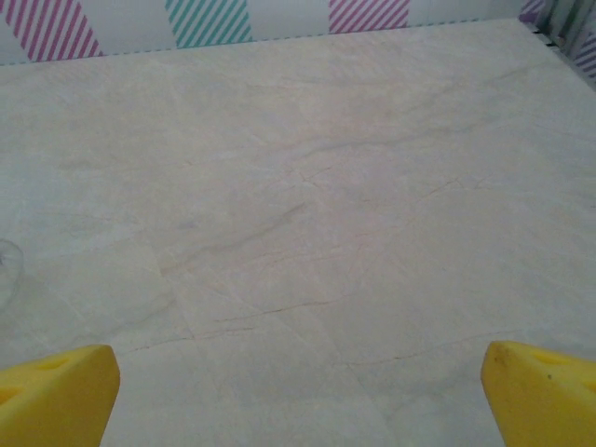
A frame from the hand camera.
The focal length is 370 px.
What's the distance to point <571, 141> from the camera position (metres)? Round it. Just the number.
0.25

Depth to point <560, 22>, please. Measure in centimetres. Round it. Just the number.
39

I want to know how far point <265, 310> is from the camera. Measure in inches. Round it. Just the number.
7

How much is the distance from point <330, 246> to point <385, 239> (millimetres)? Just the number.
32

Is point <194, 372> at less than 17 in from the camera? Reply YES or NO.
YES.

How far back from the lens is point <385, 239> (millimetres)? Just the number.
212

